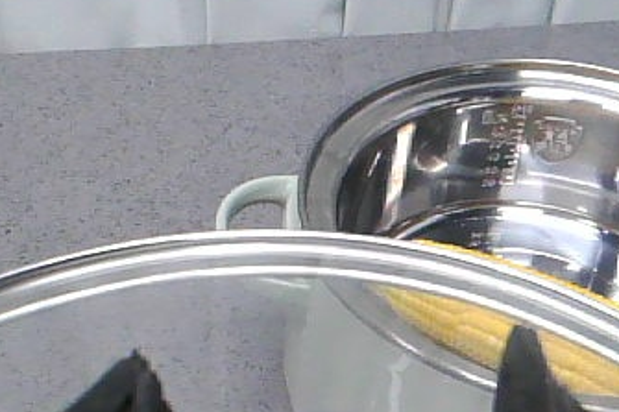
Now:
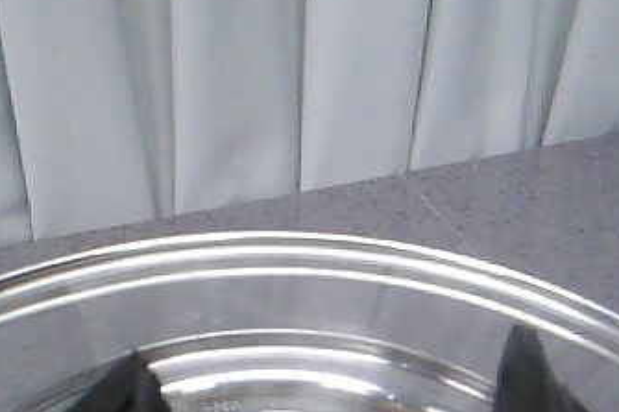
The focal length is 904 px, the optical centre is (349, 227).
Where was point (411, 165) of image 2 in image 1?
out of view
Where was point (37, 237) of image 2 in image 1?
[344, 32]
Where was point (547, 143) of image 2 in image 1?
out of view
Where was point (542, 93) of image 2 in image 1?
out of view
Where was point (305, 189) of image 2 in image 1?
[555, 21]
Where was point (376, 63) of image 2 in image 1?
out of view
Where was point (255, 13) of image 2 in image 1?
out of view
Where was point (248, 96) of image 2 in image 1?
out of view
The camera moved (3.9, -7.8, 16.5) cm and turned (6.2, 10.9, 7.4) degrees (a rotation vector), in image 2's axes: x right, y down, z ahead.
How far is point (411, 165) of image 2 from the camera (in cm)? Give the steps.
Match in image 1: out of view, so can't triangulate
Depth ≈ 71.0 cm
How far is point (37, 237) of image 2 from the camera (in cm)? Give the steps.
Match in image 1: (344, 32)
Lens distortion: small
Without the rotation = (344, 32) rotated by (-6.2, -10.9, -7.4) degrees = (152, 143)
Shift in x = 152 - 37 = 115 px
Pixels from centre = 152 - 349 = -197 px
Depth = (focal length * move right - pixels from centre * move ahead) / shift = (904 * 3.9 - (-197) * 16.5) / 115 = (3525.6 - (-3250.5)) / 115 = 6776.1 / 115 = 58.9 cm
